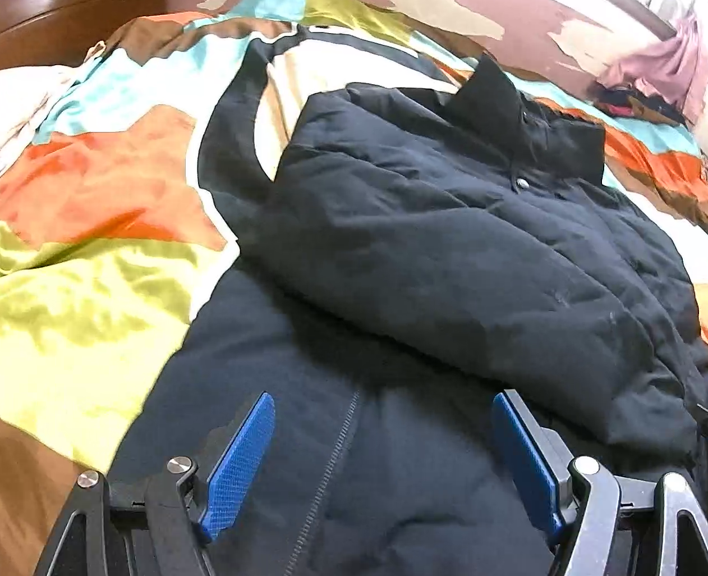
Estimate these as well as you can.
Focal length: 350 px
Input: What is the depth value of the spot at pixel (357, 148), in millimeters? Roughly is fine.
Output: roughly 274 mm
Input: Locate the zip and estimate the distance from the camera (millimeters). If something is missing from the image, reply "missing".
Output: (317, 498), 128 mm
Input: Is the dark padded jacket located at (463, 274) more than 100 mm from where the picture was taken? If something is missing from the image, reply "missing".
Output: yes
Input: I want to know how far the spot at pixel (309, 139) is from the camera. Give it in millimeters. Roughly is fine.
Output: roughly 287 mm
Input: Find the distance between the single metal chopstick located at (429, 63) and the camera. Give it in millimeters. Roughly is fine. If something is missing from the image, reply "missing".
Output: missing
